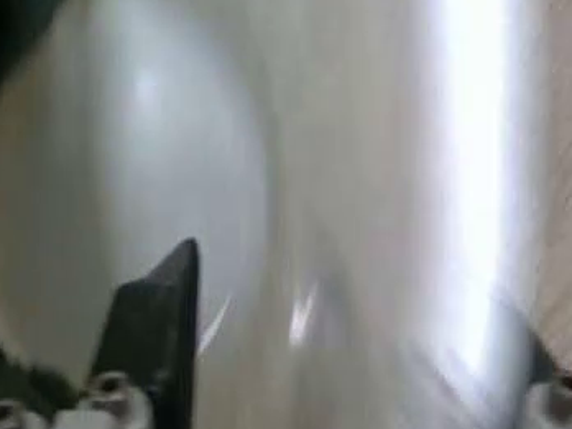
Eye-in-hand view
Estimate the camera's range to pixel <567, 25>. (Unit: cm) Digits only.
35.0

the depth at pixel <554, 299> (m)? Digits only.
0.344

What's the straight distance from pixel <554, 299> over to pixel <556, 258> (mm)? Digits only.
19

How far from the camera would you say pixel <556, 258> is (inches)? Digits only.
13.6

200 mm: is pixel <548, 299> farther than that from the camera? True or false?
true

